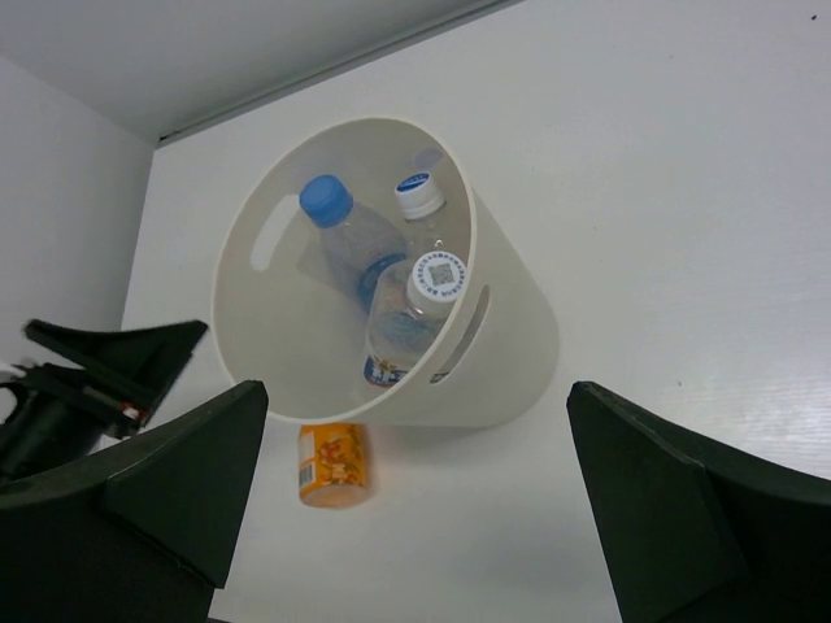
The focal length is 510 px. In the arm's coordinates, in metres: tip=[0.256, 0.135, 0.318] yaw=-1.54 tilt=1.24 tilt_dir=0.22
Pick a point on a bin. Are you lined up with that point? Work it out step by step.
Bin: at (513, 340)
Where the gripper would land, going straight down: (611, 455)
Gap right in the picture ≈ -0.031 m
Gap up in the picture ≈ 0.068 m
Picture right, in the arm's axes = (cos(yaw), sin(yaw)) = (cos(-1.54), sin(-1.54)) = (0.031, -1.000)
Picture up, in the arm's axes = (-sin(yaw), cos(yaw)) = (1.000, 0.031)
Move = gap right × picture right + gap up × picture up = -0.031 × (0.031, -1.000) + 0.068 × (1.000, 0.031) = (0.067, 0.033) m
New position = tip + move = (0.256, 0.135) + (0.067, 0.033) = (0.323, 0.168) m
Distance to move = √(0.067² + 0.033²) = 0.075 m
Lined up (within 0.02 m)? 0.075 ≥ 0.02, so no
